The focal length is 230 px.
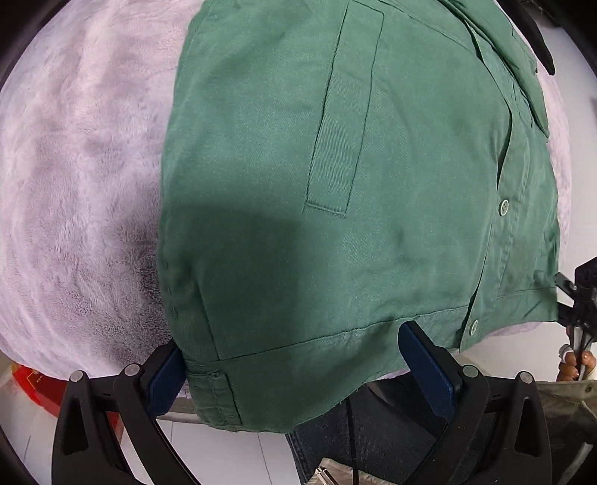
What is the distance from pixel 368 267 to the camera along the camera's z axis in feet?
0.344

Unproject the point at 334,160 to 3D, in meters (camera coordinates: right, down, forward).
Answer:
(0.014, -0.038, 0.089)

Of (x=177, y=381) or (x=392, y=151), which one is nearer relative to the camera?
(x=177, y=381)

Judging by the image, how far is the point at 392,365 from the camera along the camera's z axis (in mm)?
128

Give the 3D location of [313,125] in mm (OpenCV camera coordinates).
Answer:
(5, -51, 82)

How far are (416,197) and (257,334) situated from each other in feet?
0.334

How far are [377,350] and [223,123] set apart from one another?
0.440ft

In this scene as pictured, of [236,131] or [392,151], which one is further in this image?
[392,151]

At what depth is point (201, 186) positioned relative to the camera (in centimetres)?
7.3

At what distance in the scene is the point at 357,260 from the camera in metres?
0.102

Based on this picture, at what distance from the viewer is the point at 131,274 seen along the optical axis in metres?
0.085

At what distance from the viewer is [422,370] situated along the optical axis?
0.078 m

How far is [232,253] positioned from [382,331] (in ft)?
0.294

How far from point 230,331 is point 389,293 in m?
0.080

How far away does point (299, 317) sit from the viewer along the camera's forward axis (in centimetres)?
9.5

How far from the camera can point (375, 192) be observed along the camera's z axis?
0.325ft

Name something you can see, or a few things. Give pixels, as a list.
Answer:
- lilac blanket [75,149]
